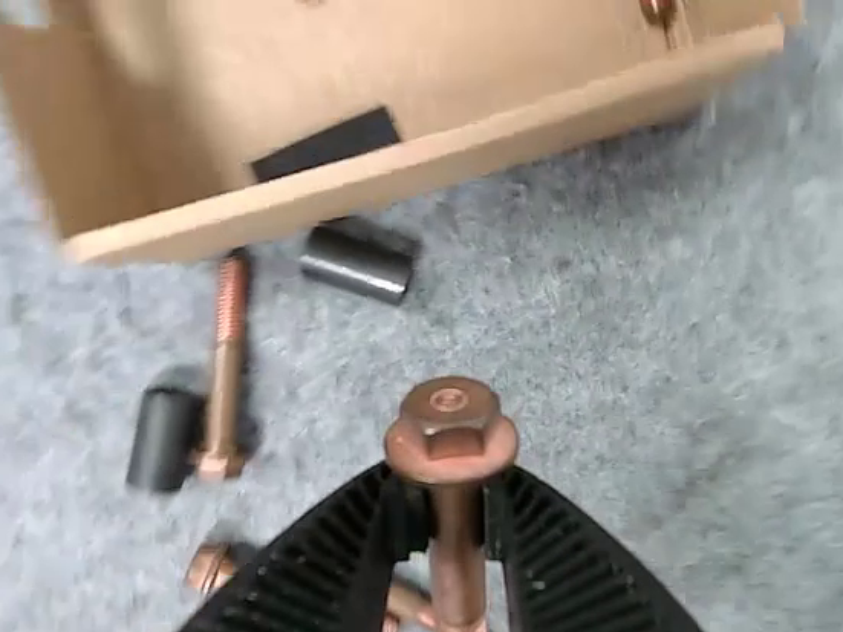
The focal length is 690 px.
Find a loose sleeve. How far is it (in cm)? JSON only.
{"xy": [358, 259], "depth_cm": 22.5}
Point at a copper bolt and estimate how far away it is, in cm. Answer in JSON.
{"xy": [449, 435], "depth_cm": 11.4}
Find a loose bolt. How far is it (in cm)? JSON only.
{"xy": [227, 368], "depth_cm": 23.3}
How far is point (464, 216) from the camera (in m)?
0.241
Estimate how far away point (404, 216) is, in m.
0.240
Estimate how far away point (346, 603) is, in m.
0.093
